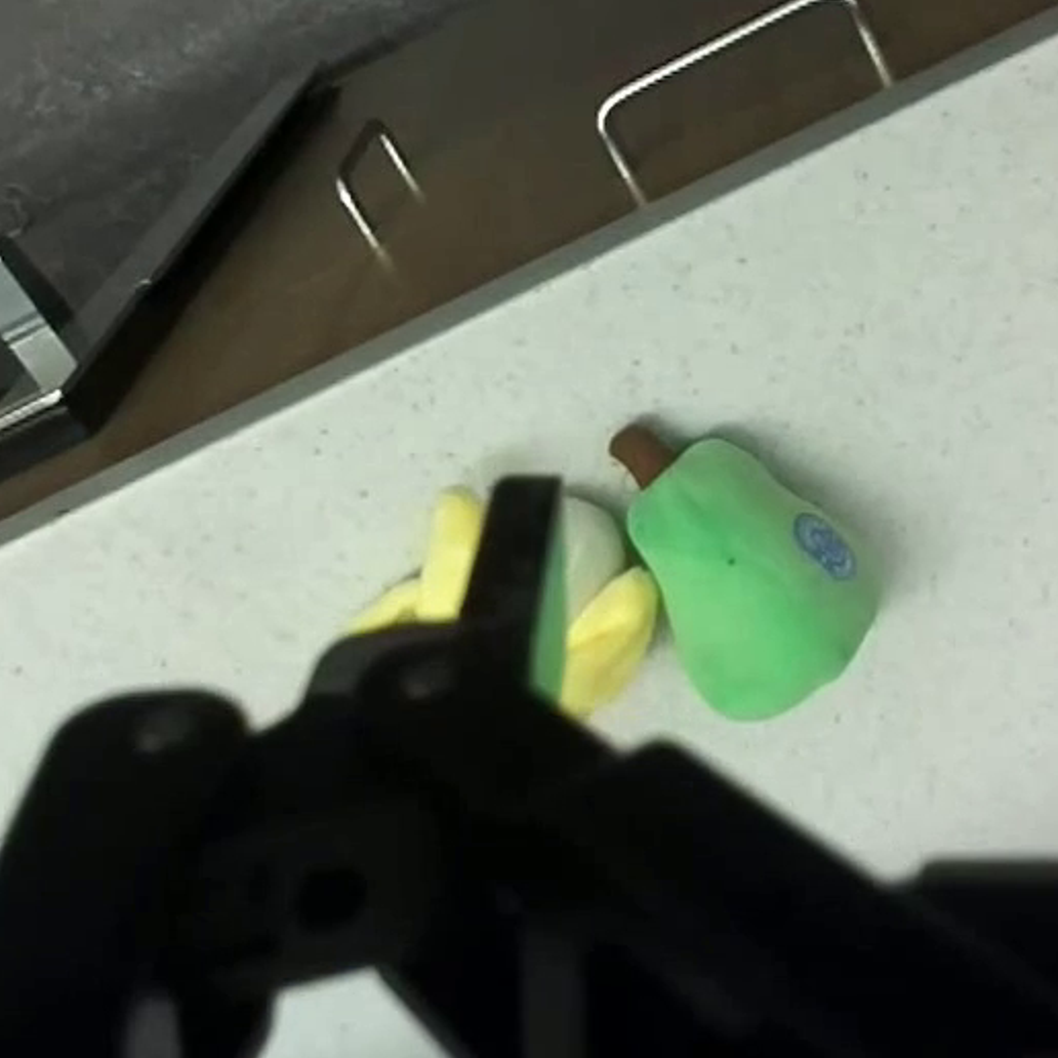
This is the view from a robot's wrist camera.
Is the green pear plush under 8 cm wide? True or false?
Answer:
true
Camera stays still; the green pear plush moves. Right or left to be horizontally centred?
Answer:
left
